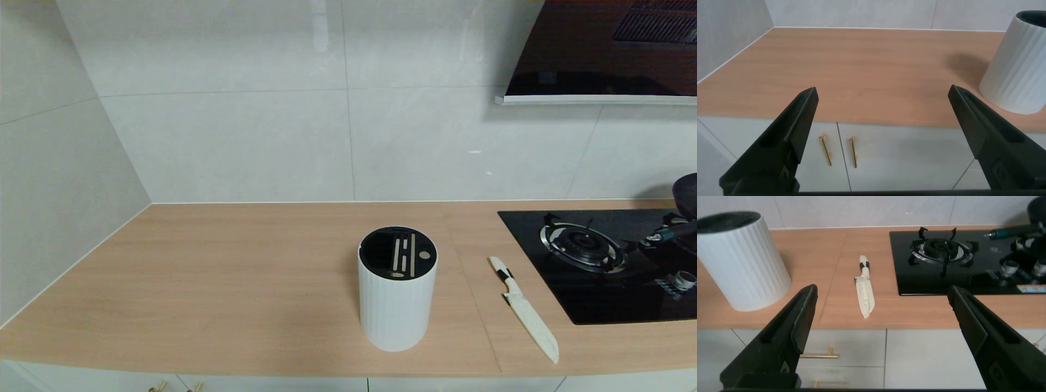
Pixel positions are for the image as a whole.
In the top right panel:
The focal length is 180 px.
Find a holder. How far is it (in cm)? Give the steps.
Location: (1019, 66)
Endpoints: (1012, 19), (1012, 112)
Span in the image = 112 − 19 = 93 px
True span ≈ 21.1 cm
Distance from the camera = focal length × true span ÷ span in the image = 180 × 21.1 ÷ 93 = 40.8 cm
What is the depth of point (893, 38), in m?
0.784
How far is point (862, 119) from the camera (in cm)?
41.6
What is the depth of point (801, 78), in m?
0.545
